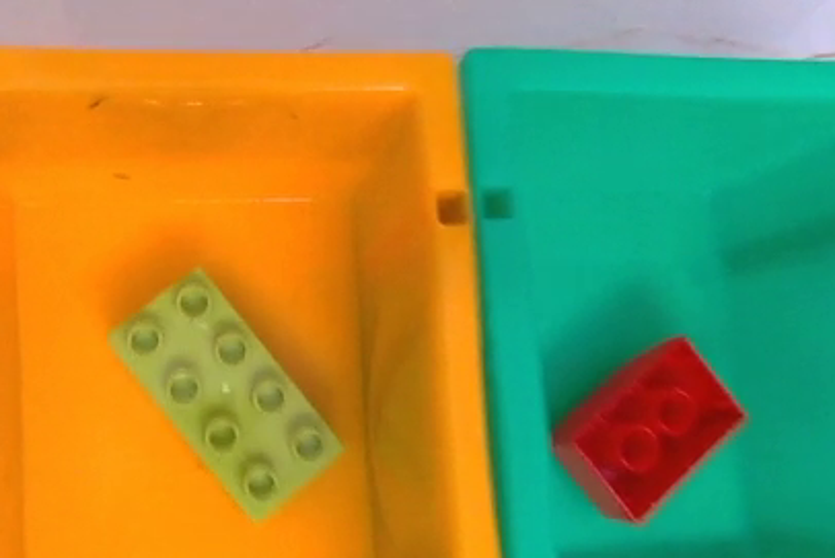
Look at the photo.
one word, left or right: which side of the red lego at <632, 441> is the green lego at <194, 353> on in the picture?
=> left
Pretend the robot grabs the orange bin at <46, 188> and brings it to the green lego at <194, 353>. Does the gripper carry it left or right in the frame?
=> right
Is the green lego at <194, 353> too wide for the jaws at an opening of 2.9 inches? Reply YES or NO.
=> NO
